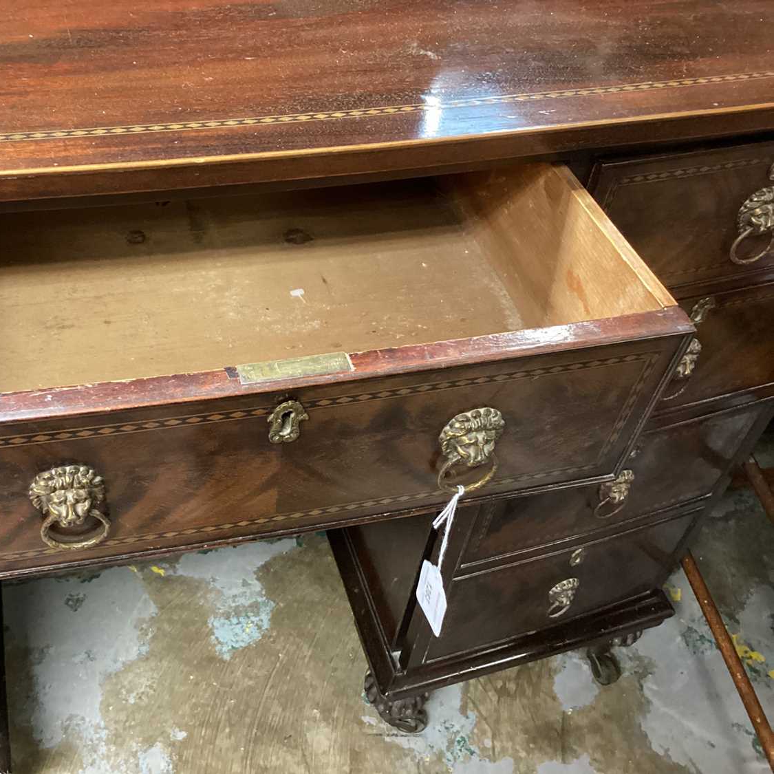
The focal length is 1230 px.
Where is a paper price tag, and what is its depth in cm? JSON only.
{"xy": [431, 596], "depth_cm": 104.8}
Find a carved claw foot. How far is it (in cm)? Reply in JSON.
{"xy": [398, 708], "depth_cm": 124.4}
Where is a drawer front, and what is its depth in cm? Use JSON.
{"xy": [231, 466], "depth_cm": 77.2}
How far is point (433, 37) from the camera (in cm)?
93.3
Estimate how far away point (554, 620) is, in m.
1.248
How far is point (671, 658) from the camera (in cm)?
135.1
